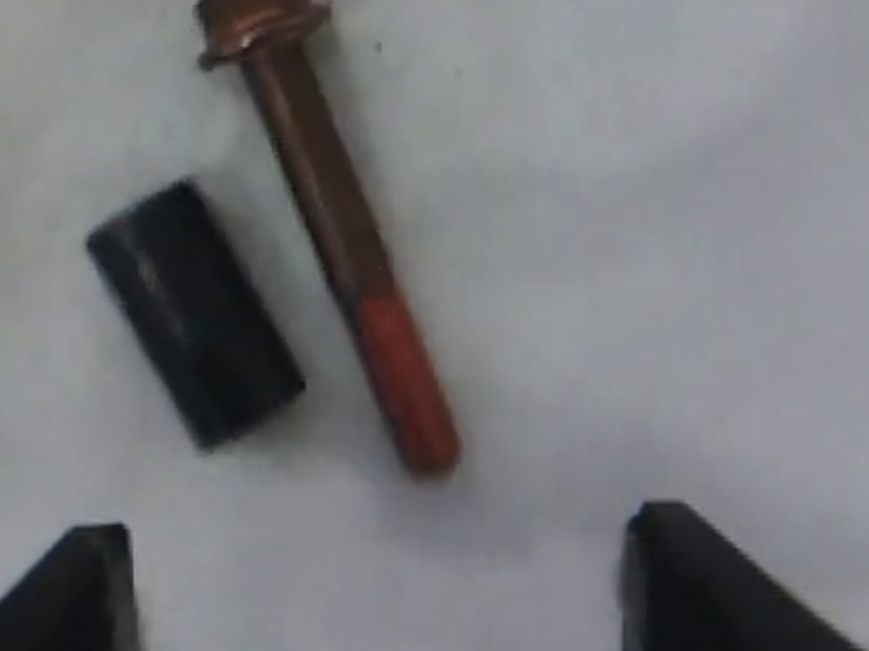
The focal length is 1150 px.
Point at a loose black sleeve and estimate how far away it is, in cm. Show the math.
Location: (195, 314)
Opposite edges: (134, 204), (258, 424)
Apparent size = √((258 − 134)² + (424 − 204)²) = 253 px
Actual size ≈ 3.4 cm
Distance from the camera = focal length × actual size / apparent size = 1150 × 3.4 / 253 = 15.5 cm
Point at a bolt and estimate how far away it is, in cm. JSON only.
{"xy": [329, 211], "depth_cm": 16.1}
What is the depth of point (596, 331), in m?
0.174
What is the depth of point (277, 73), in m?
0.158
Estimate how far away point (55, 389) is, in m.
0.173
